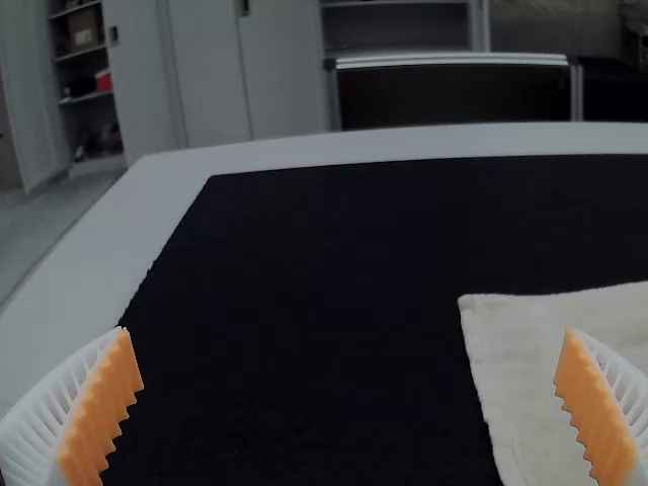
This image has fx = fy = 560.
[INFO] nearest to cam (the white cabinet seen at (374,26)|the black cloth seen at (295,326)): the black cloth
